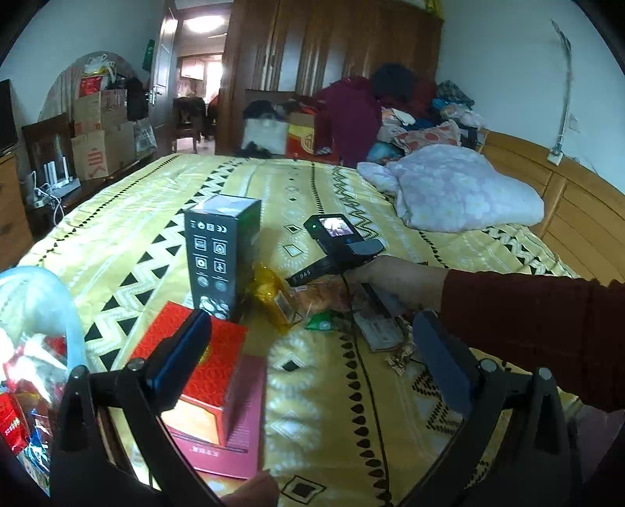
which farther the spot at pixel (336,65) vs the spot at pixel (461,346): The spot at pixel (336,65).
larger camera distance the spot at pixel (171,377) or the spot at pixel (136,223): The spot at pixel (136,223).
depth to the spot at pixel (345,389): 28.3 centimetres.
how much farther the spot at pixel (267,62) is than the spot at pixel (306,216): 82.3 centimetres.
